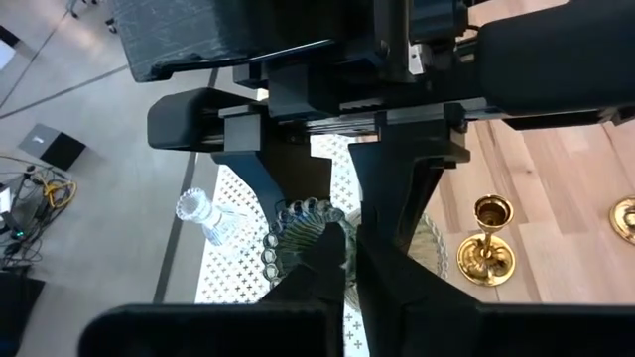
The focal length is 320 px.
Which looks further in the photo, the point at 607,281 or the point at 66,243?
the point at 66,243

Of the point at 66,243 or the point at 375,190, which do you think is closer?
the point at 375,190

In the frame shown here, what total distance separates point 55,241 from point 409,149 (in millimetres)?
2927

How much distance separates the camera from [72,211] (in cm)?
236.9

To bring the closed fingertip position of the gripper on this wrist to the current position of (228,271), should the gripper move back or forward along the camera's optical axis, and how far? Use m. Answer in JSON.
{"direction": "forward", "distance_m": 0.289}

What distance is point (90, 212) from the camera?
7.478 ft

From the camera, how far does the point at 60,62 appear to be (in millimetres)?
3915

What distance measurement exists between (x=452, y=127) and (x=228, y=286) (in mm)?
350

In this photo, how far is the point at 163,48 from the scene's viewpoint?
3.33 inches

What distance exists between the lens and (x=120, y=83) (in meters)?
3.07

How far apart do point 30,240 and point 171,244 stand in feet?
4.53

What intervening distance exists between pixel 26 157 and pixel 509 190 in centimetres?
366.8

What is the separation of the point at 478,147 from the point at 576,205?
0.15 m

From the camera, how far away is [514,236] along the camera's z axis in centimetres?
41.8

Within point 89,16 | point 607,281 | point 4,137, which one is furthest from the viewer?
point 89,16

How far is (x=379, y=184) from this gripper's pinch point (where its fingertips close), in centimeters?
2.3

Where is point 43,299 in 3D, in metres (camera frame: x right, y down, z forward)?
(-1.757, 0.752, 2.014)

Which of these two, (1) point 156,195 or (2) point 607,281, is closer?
(2) point 607,281

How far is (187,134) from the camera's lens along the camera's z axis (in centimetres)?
14.4

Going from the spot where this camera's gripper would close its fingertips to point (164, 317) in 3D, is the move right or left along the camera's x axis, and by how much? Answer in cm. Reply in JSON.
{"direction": "left", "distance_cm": 2.7}

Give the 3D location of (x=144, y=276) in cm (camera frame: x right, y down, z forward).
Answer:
(-99.2, 53.5, 179.8)

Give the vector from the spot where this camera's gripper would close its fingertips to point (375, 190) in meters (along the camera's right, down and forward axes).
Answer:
(0.010, -0.016, 0.009)

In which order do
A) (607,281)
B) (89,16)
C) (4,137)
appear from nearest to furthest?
(607,281)
(4,137)
(89,16)

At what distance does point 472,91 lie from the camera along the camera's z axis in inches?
4.27

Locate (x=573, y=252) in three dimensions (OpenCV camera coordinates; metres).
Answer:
(0.307, 0.086, 0.385)

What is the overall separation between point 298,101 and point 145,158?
8.459ft

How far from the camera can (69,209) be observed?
2.39 meters
